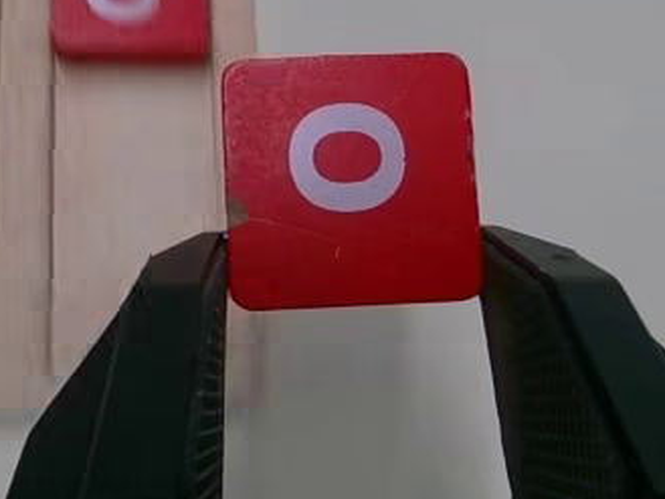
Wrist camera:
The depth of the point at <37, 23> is 163mm.
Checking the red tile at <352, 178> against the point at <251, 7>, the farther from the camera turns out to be the point at <251, 7>.
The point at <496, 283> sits 94mm from the camera.
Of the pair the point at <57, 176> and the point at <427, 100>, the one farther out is the point at <57, 176>.
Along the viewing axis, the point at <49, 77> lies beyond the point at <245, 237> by 68mm.
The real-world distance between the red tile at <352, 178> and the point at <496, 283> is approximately 20mm.
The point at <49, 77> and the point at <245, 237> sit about 91mm from each other.
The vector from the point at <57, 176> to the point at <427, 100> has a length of 93mm.
